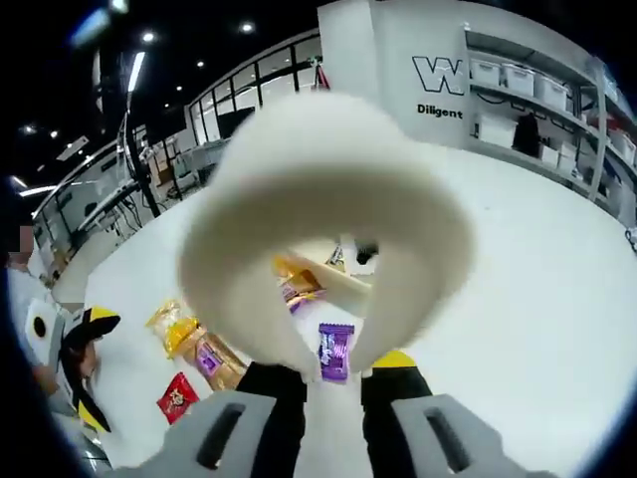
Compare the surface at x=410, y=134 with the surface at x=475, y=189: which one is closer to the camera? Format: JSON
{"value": "surface at x=475, y=189"}
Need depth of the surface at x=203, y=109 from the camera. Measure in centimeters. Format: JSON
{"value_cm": 390}
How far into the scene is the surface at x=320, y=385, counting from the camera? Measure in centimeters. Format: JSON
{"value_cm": 13}
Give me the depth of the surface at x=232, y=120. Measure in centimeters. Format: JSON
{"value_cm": 218}
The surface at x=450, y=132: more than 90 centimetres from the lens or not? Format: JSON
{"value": true}
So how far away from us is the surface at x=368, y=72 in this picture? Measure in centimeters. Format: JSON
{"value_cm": 164}
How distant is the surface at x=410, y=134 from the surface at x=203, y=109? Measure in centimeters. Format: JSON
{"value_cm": 523}
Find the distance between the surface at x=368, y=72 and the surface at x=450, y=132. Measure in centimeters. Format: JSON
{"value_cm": 112}
